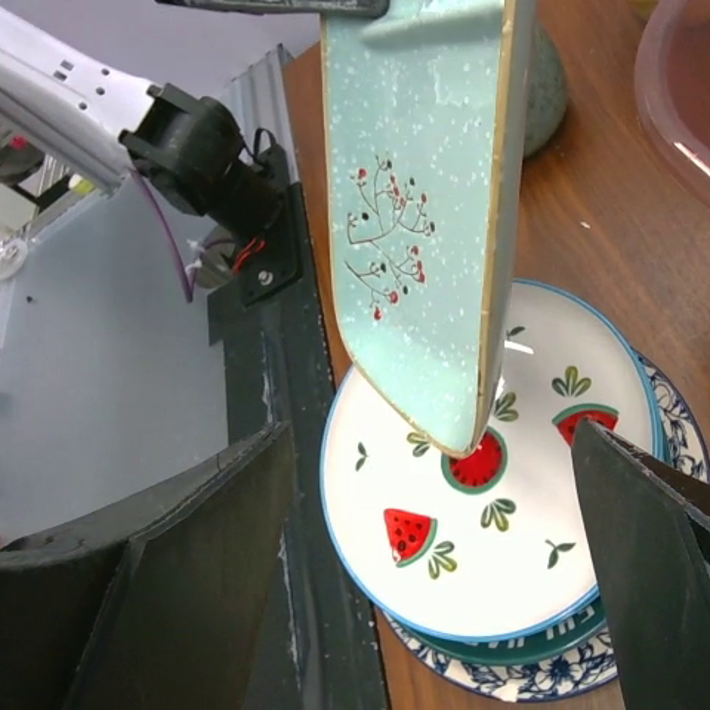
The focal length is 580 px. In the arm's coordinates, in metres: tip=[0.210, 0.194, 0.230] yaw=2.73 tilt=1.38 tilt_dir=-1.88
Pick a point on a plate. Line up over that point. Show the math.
Plate: pixel (469, 548)
Where the gripper would land: (618, 558)
Offset right in the picture ~ -0.072 m
Offset up in the picture ~ 0.006 m
Picture right, in the arm's axes = (cos(yaw), sin(yaw)) = (cos(2.73), sin(2.73)) = (-0.916, 0.400)
Picture up, in the arm's axes = (-sin(yaw), cos(yaw)) = (-0.400, -0.916)
Move = offset right * picture right + offset up * picture up = -0.072 * (-0.916, 0.400) + 0.006 * (-0.400, -0.916) = (0.064, -0.034) m
New position = tip + move = (0.210, 0.194) + (0.064, -0.034) = (0.274, 0.160) m
Distance to move = sqrt(0.064**2 + (-0.034)**2) = 0.072 m
Already lined up (within 0.02 m)? 0.072 >= 0.02, so no
